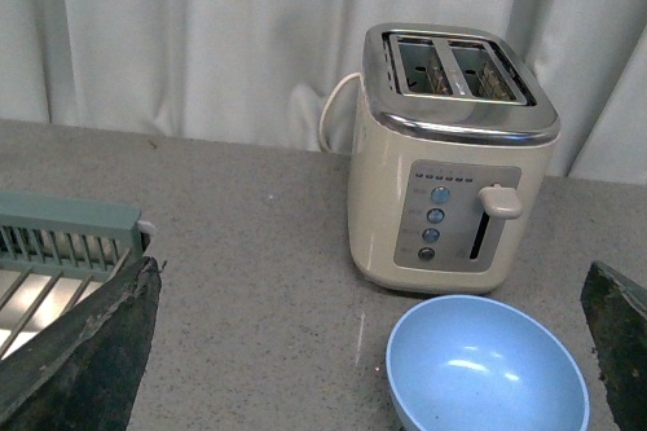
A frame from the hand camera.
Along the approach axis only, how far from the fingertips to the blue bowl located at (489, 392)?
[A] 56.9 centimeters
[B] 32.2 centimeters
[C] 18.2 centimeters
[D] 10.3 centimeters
[C]
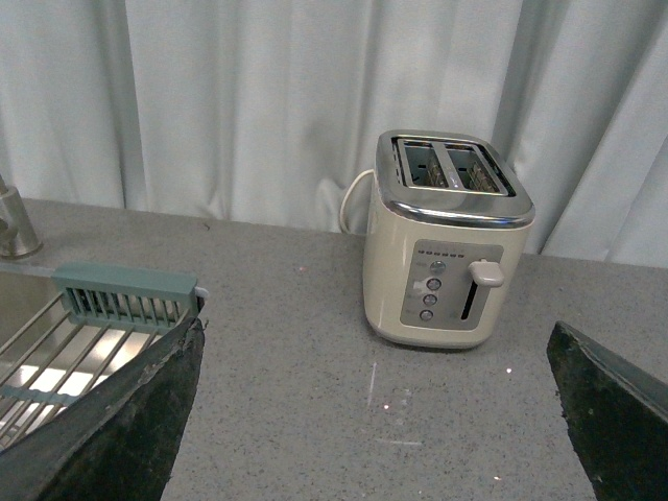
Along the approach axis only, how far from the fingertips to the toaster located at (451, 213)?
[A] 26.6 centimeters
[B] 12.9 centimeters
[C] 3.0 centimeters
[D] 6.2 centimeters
[A]
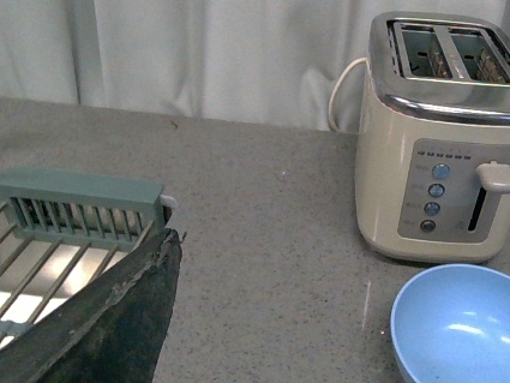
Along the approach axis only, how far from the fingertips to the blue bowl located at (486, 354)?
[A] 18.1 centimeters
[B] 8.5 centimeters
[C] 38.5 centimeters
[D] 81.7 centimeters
[A]
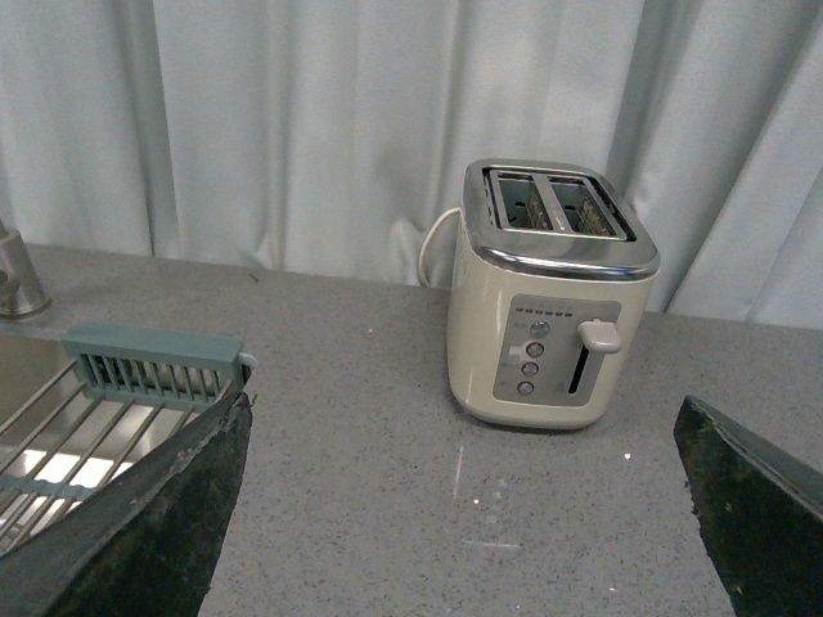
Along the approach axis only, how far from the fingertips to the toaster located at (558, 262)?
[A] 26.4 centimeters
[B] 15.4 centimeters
[A]
